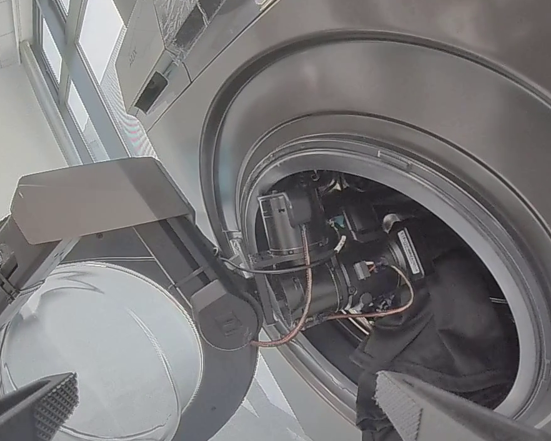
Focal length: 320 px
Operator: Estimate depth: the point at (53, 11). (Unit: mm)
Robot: 1977 mm, roughly.
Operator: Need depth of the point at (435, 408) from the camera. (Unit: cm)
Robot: Looks like 7 cm.
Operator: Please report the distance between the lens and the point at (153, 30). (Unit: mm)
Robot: Close to 278 mm.
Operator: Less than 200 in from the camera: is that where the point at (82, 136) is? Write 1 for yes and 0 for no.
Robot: 1
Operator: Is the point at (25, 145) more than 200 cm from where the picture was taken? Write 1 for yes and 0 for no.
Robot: 1
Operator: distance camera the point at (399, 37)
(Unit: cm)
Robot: The camera is 14 cm from the point at (399, 37).
